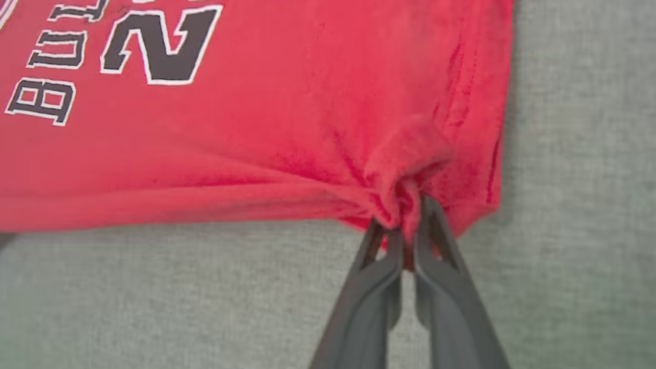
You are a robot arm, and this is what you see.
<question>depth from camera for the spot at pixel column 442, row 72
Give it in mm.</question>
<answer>144 mm</answer>
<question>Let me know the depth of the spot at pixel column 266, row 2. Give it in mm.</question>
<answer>205 mm</answer>
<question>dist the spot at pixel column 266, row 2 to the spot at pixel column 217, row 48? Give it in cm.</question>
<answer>3.3 cm</answer>
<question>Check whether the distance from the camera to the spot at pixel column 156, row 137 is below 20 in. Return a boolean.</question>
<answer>True</answer>
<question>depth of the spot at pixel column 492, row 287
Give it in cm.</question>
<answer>12.2 cm</answer>
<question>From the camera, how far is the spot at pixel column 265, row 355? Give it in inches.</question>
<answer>6.3 in</answer>
